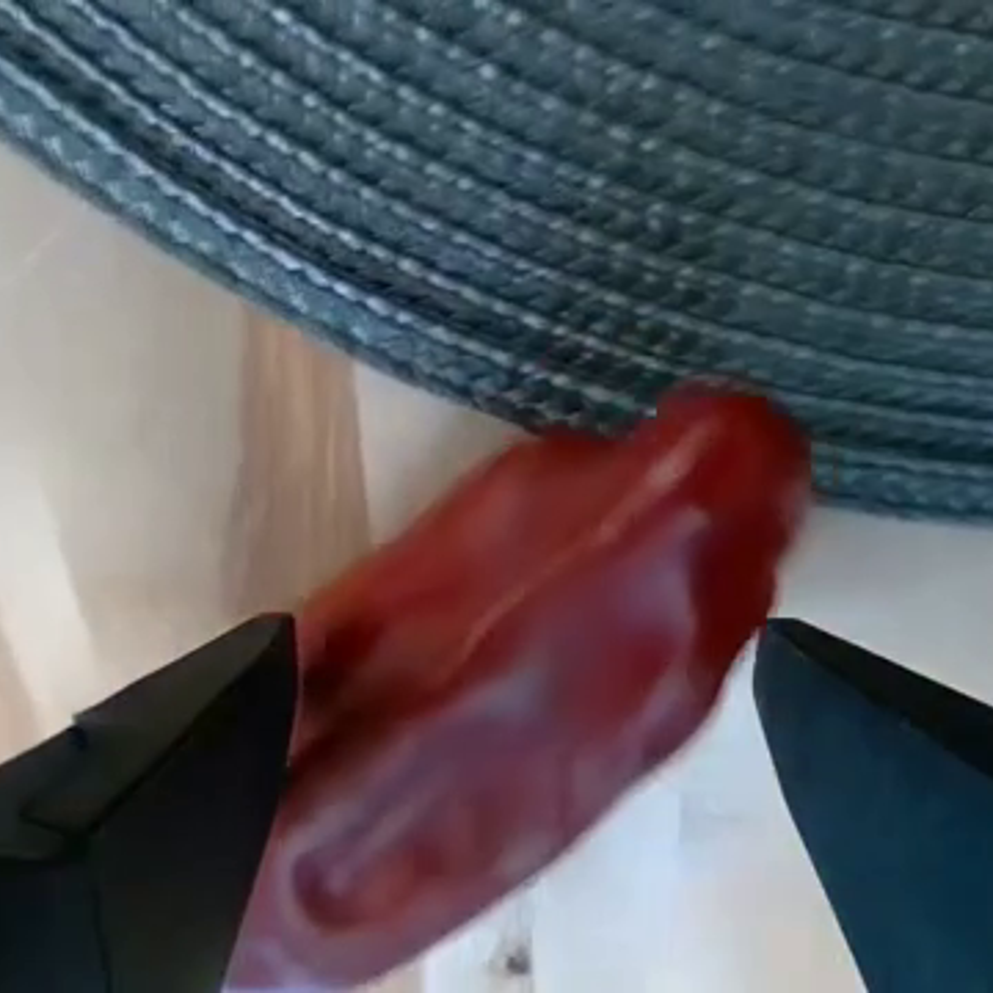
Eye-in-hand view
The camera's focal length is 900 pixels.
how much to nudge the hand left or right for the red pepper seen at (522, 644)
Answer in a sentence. The left/right displacement of the red pepper seen at (522, 644) relative to the tool tip is 0.4 cm left.
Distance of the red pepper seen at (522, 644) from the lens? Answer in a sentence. The distance between the lens and the red pepper seen at (522, 644) is 9.7 cm.
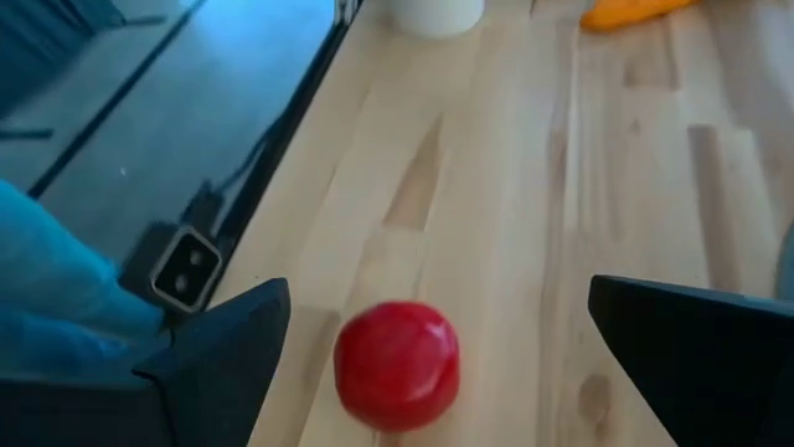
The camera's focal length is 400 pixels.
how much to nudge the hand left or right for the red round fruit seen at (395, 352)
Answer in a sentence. The left/right displacement of the red round fruit seen at (395, 352) relative to the tool tip is 1.5 cm left.
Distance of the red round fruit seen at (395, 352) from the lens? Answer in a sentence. The distance between the lens and the red round fruit seen at (395, 352) is 18.9 cm.
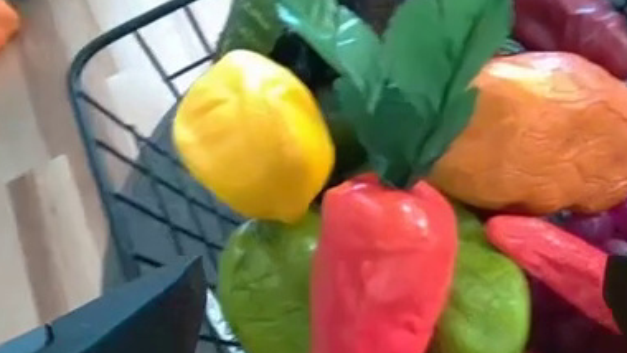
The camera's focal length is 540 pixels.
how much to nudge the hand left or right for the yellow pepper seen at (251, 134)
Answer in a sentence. The left/right displacement of the yellow pepper seen at (251, 134) relative to the tool tip is 4.5 cm left.
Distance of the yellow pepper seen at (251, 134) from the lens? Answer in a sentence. The distance between the lens and the yellow pepper seen at (251, 134) is 17.5 cm.
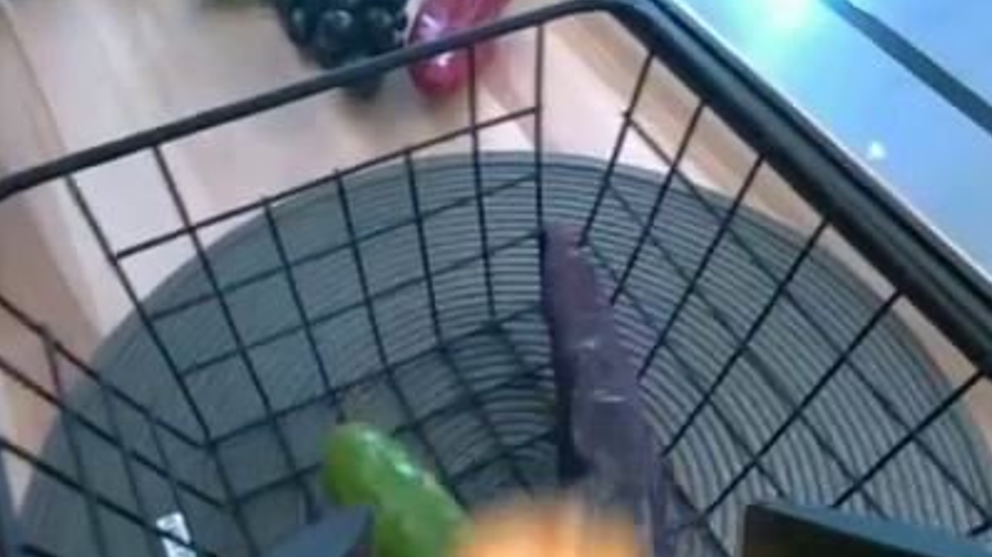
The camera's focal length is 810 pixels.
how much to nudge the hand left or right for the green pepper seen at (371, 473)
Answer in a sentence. The left/right displacement of the green pepper seen at (371, 473) relative to the tool tip is 4.9 cm left.
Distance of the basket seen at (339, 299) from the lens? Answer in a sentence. The distance between the lens and the basket seen at (339, 299) is 35.6 cm.
